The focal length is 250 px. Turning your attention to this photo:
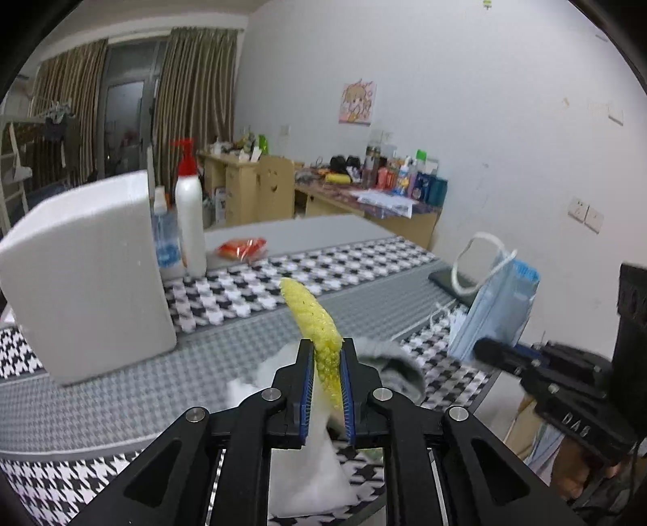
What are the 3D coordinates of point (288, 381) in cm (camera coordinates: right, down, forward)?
(-1.2, 3.4, 8.0)

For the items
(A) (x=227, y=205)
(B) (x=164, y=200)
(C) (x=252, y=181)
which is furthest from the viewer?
(A) (x=227, y=205)

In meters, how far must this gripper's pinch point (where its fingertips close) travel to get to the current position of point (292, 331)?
0.155

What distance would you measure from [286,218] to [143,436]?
1113 millimetres

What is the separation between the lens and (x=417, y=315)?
33.6cm

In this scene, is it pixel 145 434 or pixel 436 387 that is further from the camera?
pixel 436 387

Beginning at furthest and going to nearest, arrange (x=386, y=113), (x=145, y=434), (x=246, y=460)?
1. (x=386, y=113)
2. (x=145, y=434)
3. (x=246, y=460)

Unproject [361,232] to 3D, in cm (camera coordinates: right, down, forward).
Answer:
(8.8, -12.0, 59.0)

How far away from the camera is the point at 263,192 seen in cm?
126.5

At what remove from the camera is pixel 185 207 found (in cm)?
27.9

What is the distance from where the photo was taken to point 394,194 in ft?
3.650

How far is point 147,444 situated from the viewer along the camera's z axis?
13.1 cm

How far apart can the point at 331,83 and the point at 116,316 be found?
1953 mm

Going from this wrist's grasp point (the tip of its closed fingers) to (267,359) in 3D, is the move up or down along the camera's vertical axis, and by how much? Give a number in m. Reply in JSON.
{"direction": "down", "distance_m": 0.042}

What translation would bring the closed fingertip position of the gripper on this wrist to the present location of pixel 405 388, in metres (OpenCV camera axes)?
(0.067, 0.055, 0.057)

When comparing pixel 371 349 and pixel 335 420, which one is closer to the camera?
pixel 335 420

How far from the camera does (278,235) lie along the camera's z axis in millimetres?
503

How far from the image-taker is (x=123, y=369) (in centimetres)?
18.3

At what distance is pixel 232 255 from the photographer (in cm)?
38.8

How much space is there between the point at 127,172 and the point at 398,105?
3.584 metres

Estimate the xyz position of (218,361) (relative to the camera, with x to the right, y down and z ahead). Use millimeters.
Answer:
(-107, 80, 226)

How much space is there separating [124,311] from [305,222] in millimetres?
474

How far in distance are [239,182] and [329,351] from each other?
1.832 meters

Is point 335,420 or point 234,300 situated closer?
point 335,420

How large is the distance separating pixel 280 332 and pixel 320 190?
0.787 m

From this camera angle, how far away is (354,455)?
164 mm

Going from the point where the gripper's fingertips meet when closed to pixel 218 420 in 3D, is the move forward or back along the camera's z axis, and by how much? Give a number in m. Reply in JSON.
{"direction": "back", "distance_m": 0.066}
